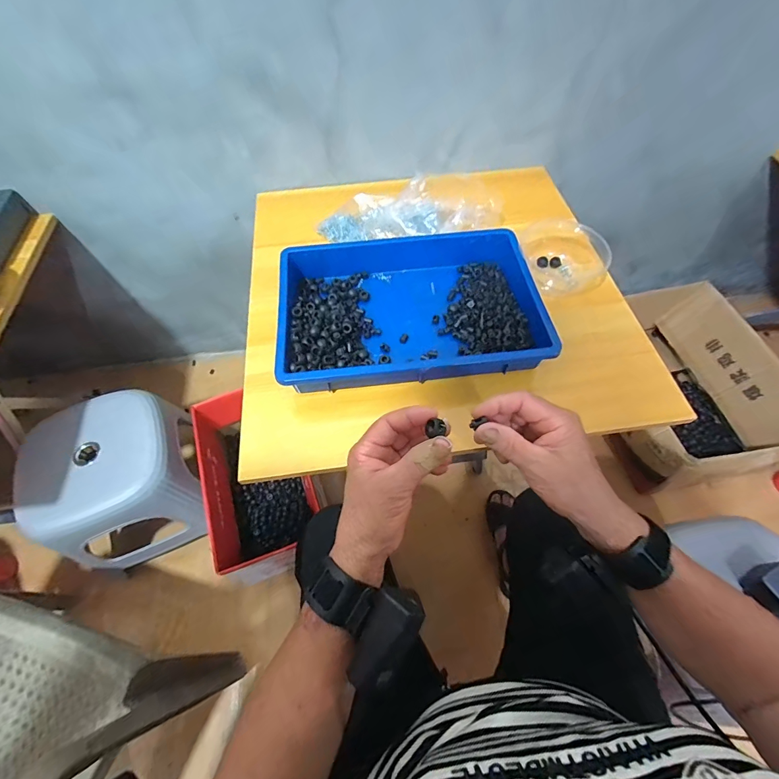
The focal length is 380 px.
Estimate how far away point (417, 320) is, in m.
0.536
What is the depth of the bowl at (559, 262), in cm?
63.7
